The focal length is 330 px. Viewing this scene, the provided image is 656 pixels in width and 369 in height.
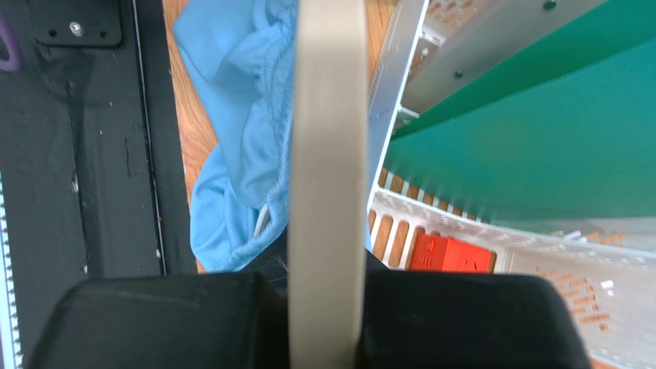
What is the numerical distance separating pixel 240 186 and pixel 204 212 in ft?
0.233

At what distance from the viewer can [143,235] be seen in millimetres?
322

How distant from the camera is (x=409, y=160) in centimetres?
33.6

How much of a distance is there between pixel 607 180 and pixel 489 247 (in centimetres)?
22.9

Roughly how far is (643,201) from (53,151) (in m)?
0.492

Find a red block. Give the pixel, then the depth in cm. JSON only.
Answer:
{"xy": [447, 253], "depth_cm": 35.1}

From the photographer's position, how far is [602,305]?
32.6cm

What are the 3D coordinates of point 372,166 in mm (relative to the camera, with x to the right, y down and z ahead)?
(47, -16, 316)

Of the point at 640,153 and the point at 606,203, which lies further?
the point at 606,203

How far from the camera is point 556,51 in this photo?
178mm

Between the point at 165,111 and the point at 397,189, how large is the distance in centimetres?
27.4

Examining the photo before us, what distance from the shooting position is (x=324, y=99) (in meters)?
0.054

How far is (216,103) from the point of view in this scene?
1.027ft

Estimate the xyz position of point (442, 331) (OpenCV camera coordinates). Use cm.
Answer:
(1.1, 1.4, 3.1)

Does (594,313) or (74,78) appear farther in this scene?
(594,313)

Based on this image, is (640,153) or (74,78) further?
(74,78)

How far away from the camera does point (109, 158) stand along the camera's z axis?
0.316 meters

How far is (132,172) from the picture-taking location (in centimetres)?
32.2
